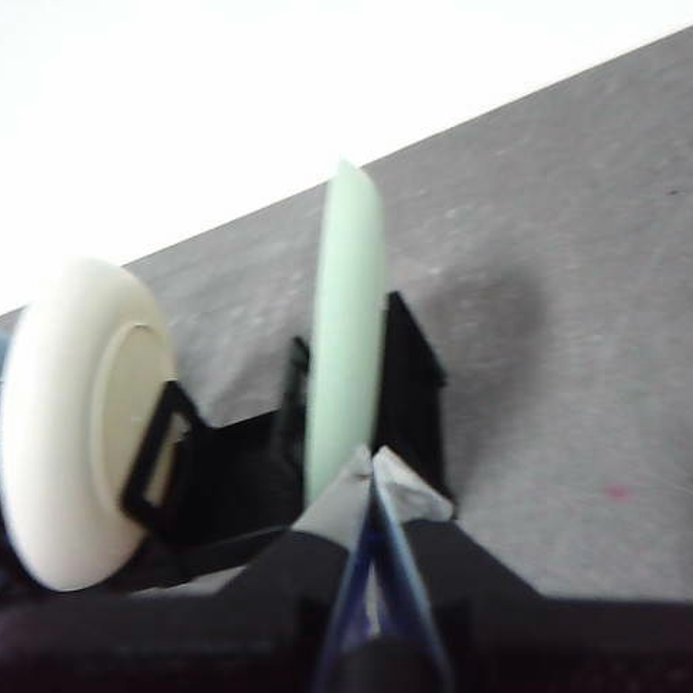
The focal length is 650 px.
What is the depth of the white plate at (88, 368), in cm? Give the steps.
True size ≈ 17.7 cm
Edges: (47, 585), (110, 265)
Size in pixels = √((110 - 47)² + (585 - 265)²) = 326 px
Depth = focal length · true size / size in pixels = 650 · 17.7 / 326 = 35.3 cm
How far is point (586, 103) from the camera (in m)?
0.624
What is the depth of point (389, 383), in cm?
32.3
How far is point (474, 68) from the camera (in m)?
0.683
